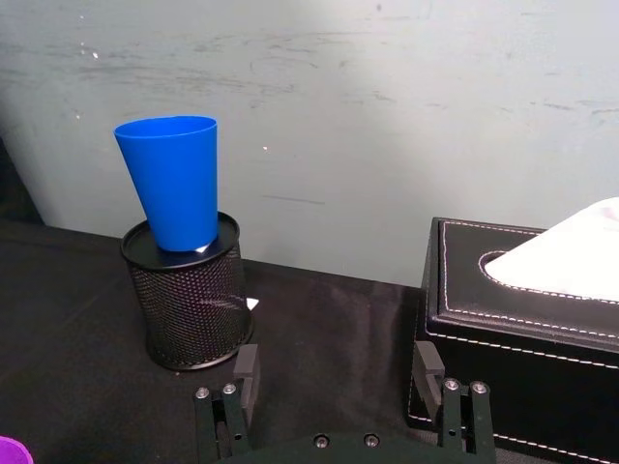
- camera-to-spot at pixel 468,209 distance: 59.4 cm
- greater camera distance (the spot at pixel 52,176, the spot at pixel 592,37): The spot at pixel 52,176
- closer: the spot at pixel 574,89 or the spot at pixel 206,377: The spot at pixel 206,377
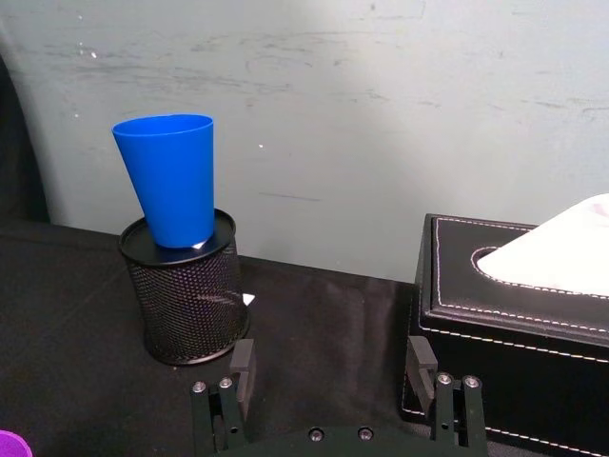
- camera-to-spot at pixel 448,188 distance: 58.6 cm
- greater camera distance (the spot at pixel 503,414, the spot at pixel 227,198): The spot at pixel 227,198
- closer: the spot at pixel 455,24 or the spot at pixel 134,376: The spot at pixel 134,376
